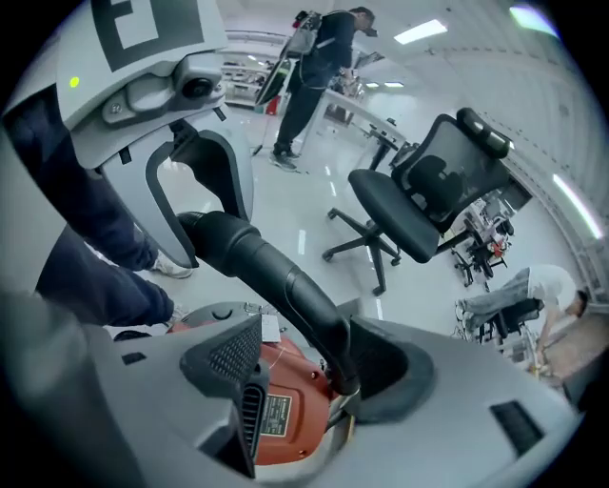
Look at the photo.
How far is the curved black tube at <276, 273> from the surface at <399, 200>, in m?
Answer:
0.734 meters
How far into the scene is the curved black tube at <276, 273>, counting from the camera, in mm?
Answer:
119 millimeters
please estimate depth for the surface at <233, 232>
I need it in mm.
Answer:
119 millimeters
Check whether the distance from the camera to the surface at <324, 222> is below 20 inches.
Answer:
no
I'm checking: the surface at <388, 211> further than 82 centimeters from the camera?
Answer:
no
